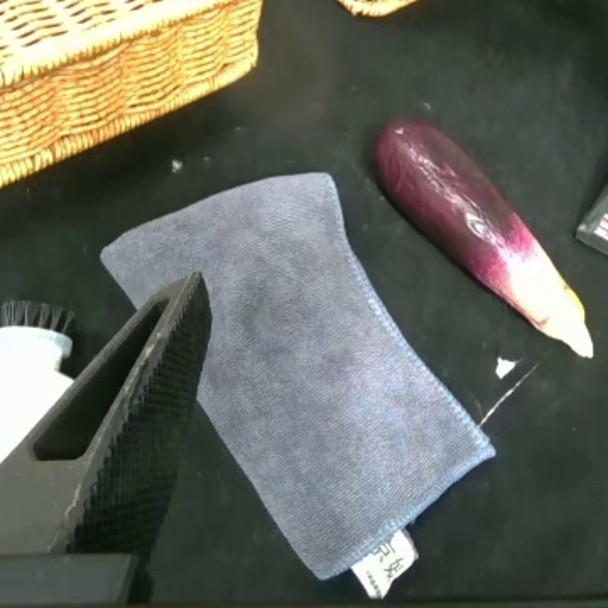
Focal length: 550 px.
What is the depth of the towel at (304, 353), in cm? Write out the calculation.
True size ≈ 16.8 cm
Endpoints: (203, 199), (414, 519)
Size in the image = √((414 − 203)² + (519 − 199)²) = 383 px
Distance from the camera = focal length × true size ÷ size in the image = 550 × 16.8 ÷ 383 = 24.1 cm
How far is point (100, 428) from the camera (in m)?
0.080
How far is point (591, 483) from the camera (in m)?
0.290
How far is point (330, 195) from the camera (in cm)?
28.2
